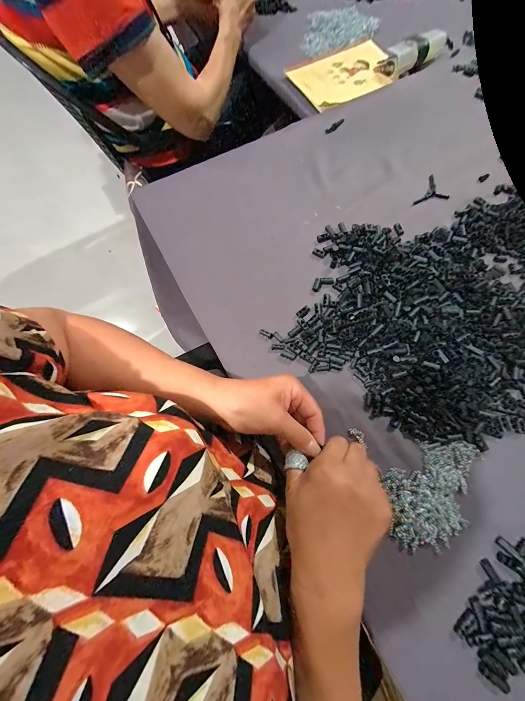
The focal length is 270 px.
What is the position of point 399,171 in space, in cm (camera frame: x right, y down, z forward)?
(23.2, -30.3, 46.1)

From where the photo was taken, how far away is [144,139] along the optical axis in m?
0.585

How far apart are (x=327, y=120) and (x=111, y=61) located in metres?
0.363

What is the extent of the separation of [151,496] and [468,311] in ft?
1.361

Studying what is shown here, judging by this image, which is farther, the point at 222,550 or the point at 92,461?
the point at 222,550

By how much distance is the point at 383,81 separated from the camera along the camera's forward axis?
55.1 cm

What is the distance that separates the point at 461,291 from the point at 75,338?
47.1 cm

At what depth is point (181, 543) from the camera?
0.177 meters

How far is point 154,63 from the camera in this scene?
0.416 meters

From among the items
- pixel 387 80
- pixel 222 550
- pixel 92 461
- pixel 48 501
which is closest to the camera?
pixel 48 501

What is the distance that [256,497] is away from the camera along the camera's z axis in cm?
25.8

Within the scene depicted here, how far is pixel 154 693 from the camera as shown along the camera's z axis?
0.450 ft

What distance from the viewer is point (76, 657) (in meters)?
0.123

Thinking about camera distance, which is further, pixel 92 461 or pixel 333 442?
pixel 333 442

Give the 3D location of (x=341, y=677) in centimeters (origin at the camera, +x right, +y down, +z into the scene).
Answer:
(5.9, 24.4, 20.2)

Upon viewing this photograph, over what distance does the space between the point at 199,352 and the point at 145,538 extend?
0.258 m

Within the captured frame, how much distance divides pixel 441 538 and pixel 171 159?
84.5cm

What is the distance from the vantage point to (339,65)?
1.874ft

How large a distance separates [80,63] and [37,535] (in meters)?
0.625

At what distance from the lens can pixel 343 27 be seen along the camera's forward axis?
24.80 inches

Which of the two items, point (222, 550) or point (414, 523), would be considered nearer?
point (222, 550)

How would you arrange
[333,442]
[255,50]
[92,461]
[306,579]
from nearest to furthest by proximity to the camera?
[92,461] < [306,579] < [333,442] < [255,50]

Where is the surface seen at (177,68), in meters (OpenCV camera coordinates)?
(-0.140, -0.463, 0.447)
